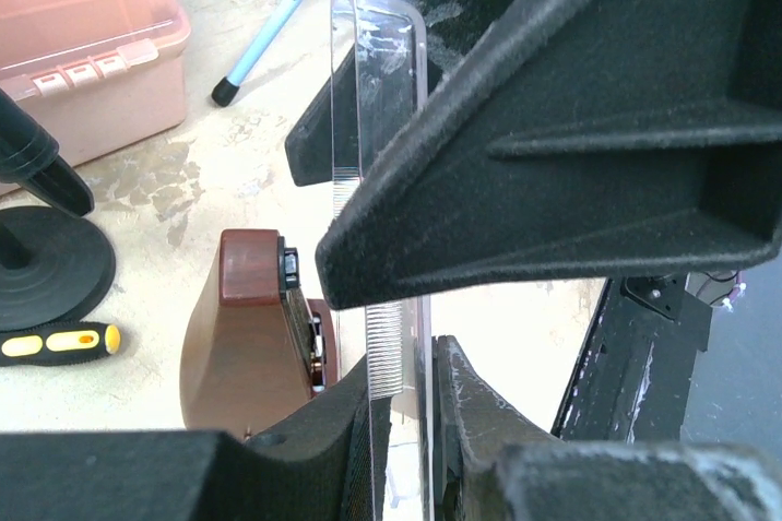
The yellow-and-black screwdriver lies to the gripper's left.
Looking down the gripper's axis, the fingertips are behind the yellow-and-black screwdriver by 9.2cm.
